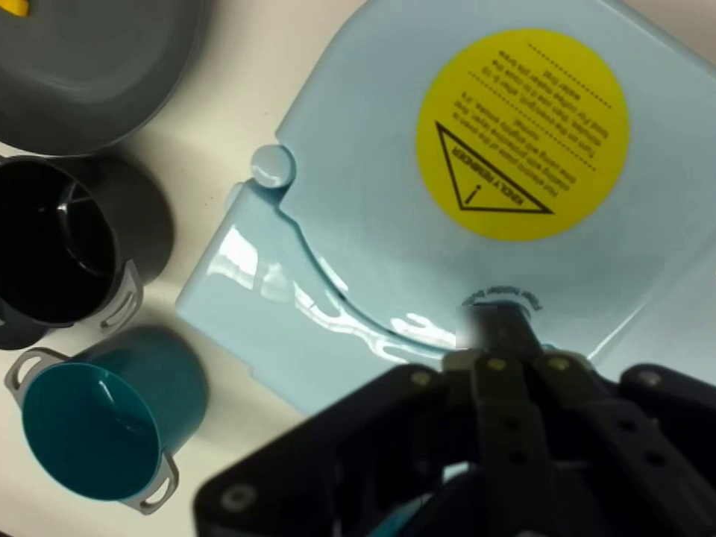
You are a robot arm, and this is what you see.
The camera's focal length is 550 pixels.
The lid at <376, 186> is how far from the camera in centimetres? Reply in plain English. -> The photo places the lid at <376, 186> at a depth of 18.4 centimetres.
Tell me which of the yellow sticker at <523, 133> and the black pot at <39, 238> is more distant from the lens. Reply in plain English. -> Of the yellow sticker at <523, 133> and the black pot at <39, 238>, the more distant from the viewpoint is the black pot.
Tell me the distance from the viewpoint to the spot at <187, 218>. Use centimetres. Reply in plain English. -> The spot at <187, 218> has a depth from the camera of 43.9 centimetres.
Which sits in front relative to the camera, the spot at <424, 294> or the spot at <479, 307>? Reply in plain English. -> From the camera's viewpoint, the closer of the spot at <424, 294> and the spot at <479, 307> is the spot at <479, 307>.
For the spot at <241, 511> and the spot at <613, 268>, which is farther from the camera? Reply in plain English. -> Of the spot at <241, 511> and the spot at <613, 268>, the one with the larger depth is the spot at <613, 268>.
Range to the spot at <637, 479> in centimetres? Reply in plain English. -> Along the camera's viewing axis, the spot at <637, 479> is 8.1 centimetres out.
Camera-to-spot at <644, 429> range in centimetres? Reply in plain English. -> The estimated depth of the spot at <644, 429> from the camera is 9.4 centimetres.
